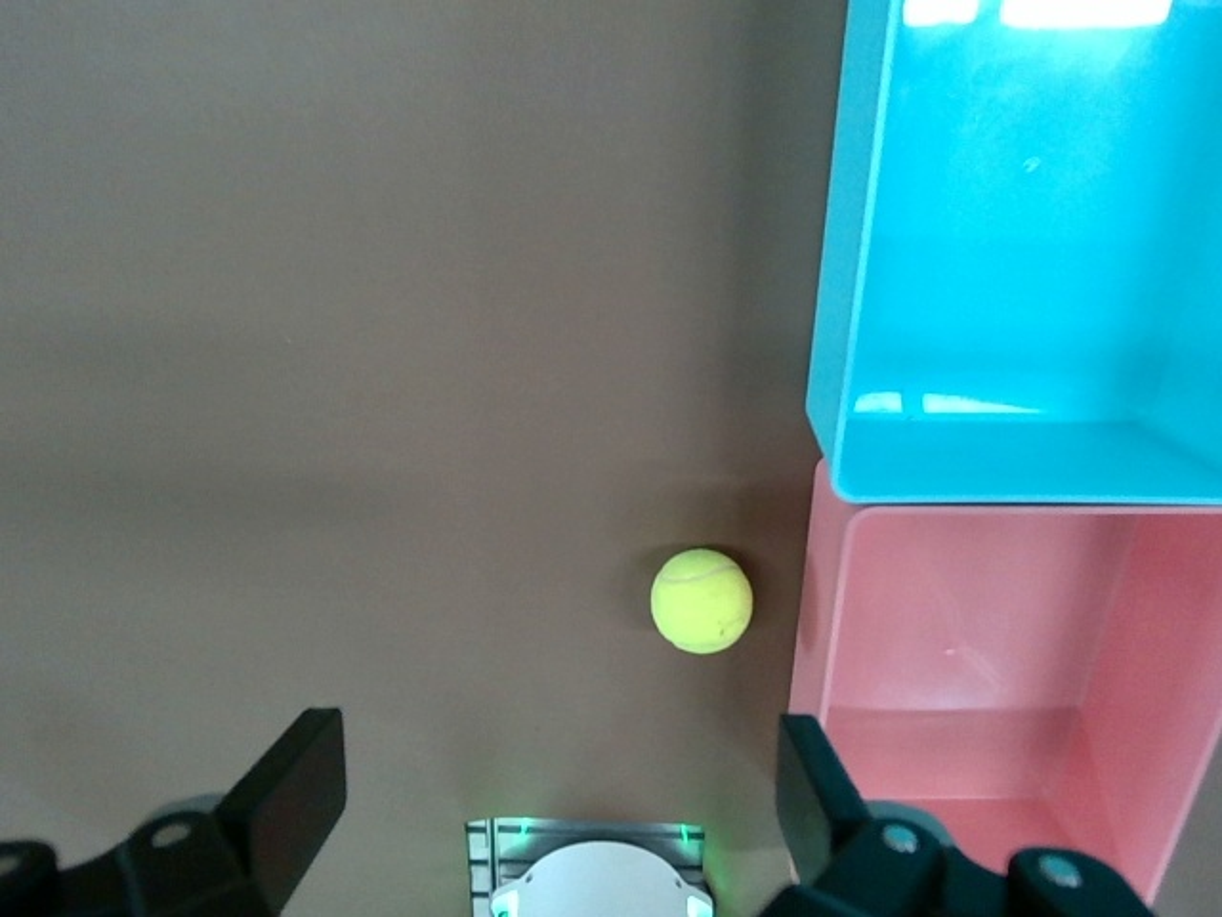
Quick check: the ball wider than 3.5 centimeters?
A. No B. Yes
Answer:
B.
Camera distance of the pink bin at x=993, y=669?
A. 199.8 centimeters B. 385.4 centimeters C. 53.7 centimeters D. 103.6 centimeters
Answer:
C.
Is it the ball or the blue bin at x=850, y=251 that's farther from the camera?
A. the ball B. the blue bin
Answer:
A.
